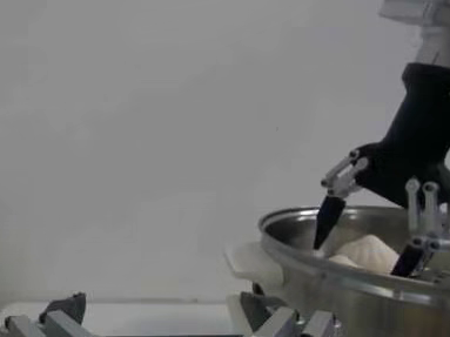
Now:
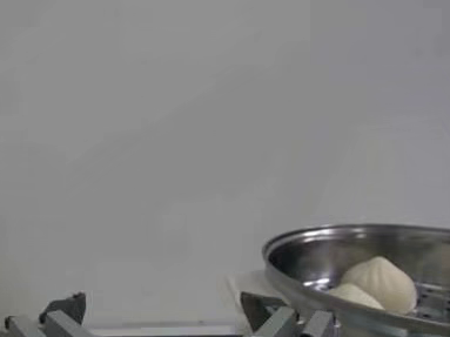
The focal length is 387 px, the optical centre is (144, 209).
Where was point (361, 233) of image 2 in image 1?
[353, 214]
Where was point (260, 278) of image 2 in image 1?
[256, 248]
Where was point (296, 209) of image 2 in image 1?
[293, 193]
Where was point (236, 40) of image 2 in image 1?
[242, 23]
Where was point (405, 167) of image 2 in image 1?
hidden
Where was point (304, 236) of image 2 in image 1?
[299, 215]
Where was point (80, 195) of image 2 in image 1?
[82, 170]
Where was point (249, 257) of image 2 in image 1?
[245, 238]
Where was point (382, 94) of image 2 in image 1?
[381, 83]
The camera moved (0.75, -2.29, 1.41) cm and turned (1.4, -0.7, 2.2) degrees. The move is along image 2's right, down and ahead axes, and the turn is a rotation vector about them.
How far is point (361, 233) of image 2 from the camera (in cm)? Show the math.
Match in image 1: (353, 214)
Lens distortion: small
Without the rotation = (353, 214) rotated by (-1.4, 0.7, -2.2) degrees = (359, 215)
Disparity in y = 215 - 233 = -18 px
Pixels from centre = 215 - 209 = 6 px
Depth = (focal length · move down - pixels from centre · move ahead) / disparity = (387 · (-2.29) - 6 · 1.41) / (-18) = (-886.23 - 8.46) / (-18) = -894.69 / (-18) = 49.7 cm
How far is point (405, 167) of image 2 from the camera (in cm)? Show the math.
Match in image 1: hidden, so can't triangulate
Depth by eye ≈ 65.6 cm
